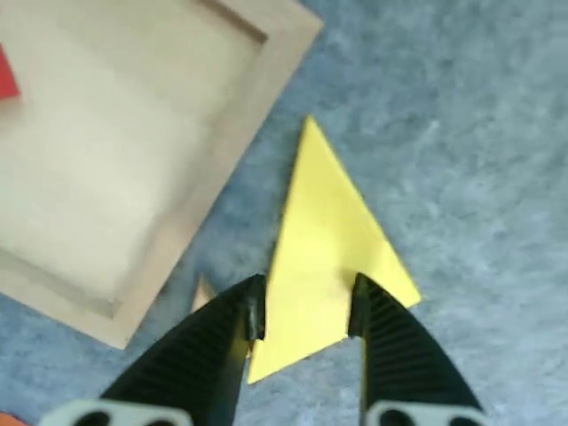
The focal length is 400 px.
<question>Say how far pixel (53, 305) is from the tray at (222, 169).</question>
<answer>75 mm</answer>
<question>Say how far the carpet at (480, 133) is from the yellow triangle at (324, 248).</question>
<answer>57 mm</answer>
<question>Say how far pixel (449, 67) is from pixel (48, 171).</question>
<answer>120 mm</answer>
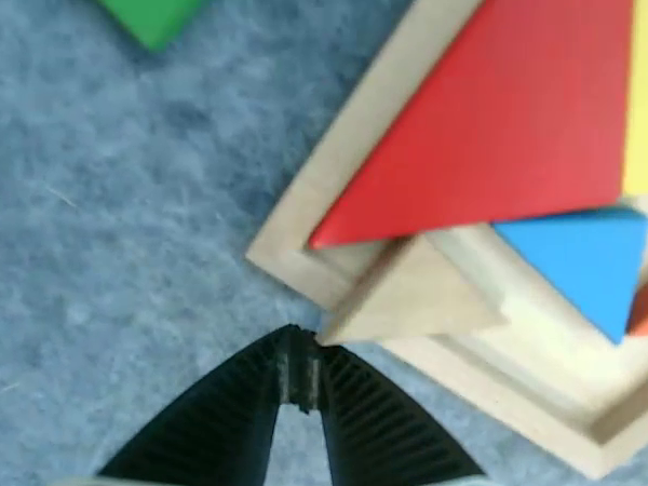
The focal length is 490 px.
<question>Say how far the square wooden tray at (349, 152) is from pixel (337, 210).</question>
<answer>13 mm</answer>
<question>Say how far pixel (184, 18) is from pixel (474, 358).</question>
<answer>110 mm</answer>
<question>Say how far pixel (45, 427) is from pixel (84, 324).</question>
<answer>44 mm</answer>
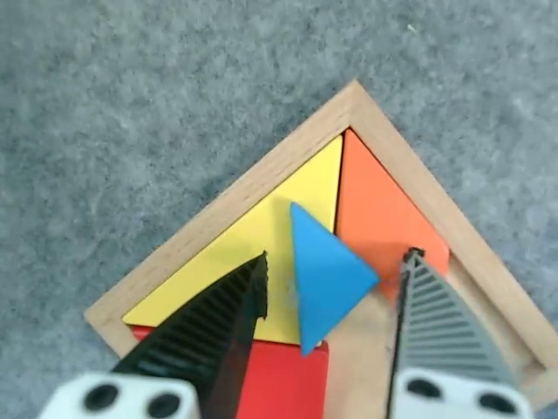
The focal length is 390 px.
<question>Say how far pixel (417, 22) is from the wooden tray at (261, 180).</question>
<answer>70 mm</answer>
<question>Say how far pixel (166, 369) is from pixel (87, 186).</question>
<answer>87 mm</answer>
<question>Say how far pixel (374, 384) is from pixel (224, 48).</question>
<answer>129 mm</answer>
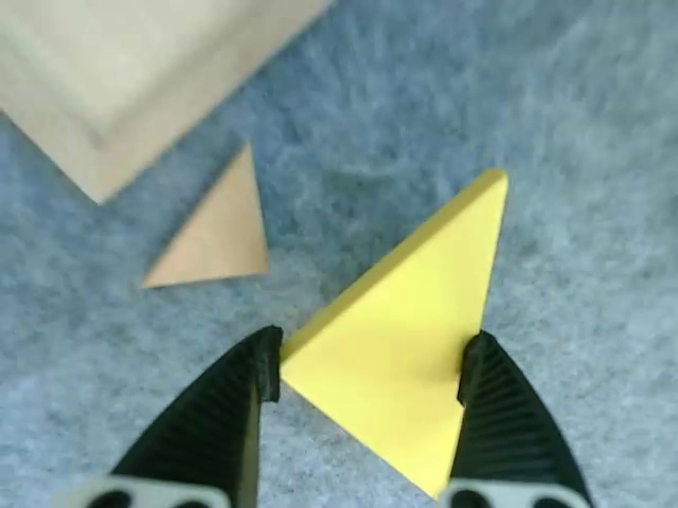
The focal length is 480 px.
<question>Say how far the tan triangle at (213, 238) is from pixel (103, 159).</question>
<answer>32 mm</answer>
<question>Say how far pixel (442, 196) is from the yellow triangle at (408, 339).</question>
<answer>41 mm</answer>
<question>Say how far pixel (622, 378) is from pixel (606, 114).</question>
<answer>88 mm</answer>
